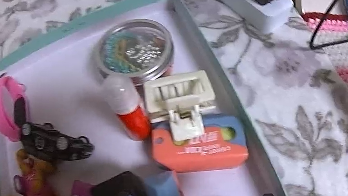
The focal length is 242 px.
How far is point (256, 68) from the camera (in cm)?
22.8
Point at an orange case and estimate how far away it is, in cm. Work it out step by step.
Pixel: (199, 147)
Endpoints: (152, 148), (245, 138)
Size in the image = √((245 − 152)² + (148 − 138)²) = 94 px
Real size ≈ 7.0 cm
Distance from the camera = focal length × real size / size in the image = 242 × 7.0 / 94 = 18.0 cm
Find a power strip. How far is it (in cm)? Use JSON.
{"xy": [258, 11], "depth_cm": 22.7}
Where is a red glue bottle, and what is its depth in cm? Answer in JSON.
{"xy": [130, 112], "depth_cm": 15.1}
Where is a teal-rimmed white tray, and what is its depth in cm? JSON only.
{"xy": [217, 77], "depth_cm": 20.7}
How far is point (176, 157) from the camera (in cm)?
17.2
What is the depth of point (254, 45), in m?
0.238
